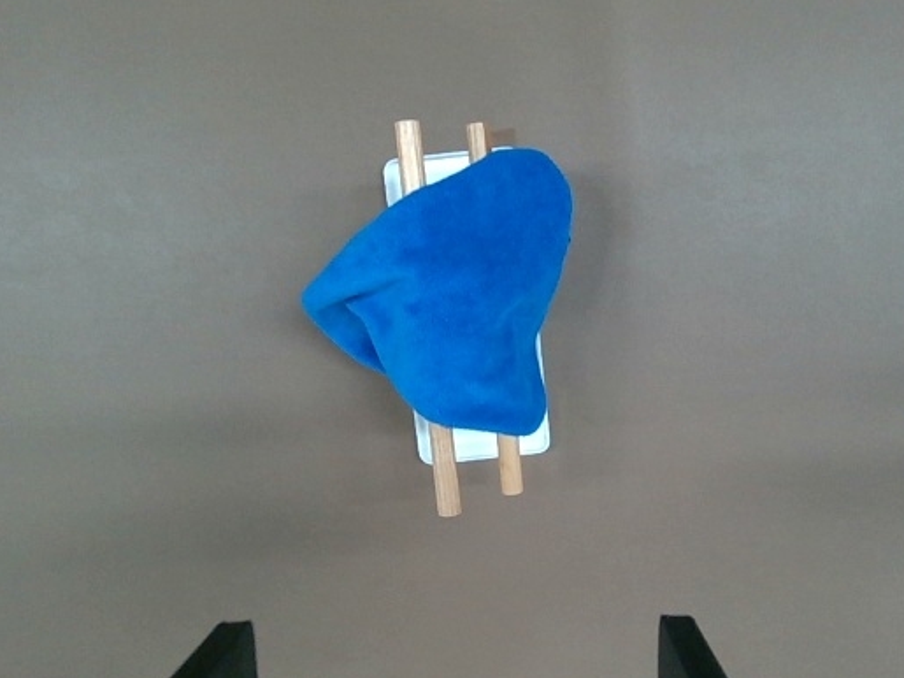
### How far ahead of the fingertips, along the approach axis, is the rack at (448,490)?
About 10.2 in

### Lateral offset, tool tip to the rack?
1.0 in to the left

### quick one: wrist camera frame, up or down for the fingers to point at the towel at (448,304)
Up

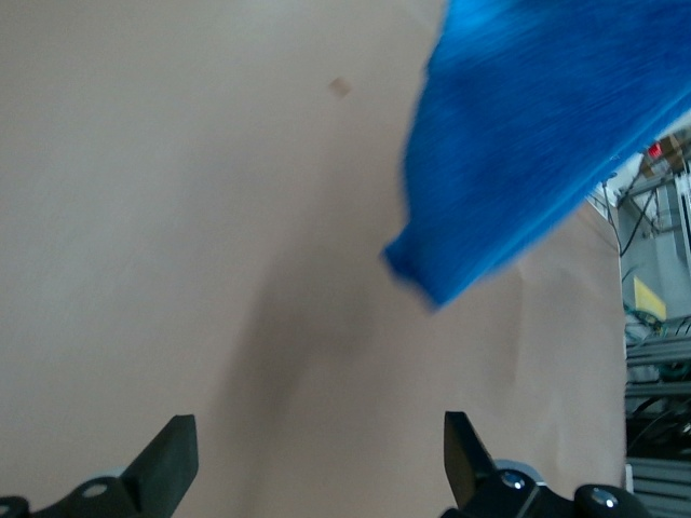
### How far ahead of the fingertips, along the approach axis, is the towel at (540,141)?
About 2.4 in

### Lateral offset, tool tip to the towel?
4.3 in to the right

### quick one: wrist camera frame, up or down for the fingers to point at the towel
Up

